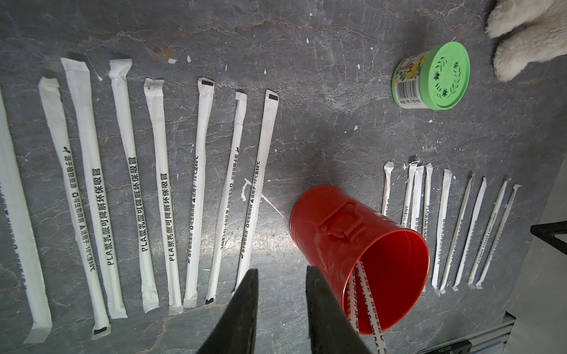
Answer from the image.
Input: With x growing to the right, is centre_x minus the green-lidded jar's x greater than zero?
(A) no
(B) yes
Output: (A) no
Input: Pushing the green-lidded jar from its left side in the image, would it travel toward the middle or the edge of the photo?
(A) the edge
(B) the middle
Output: (A) the edge
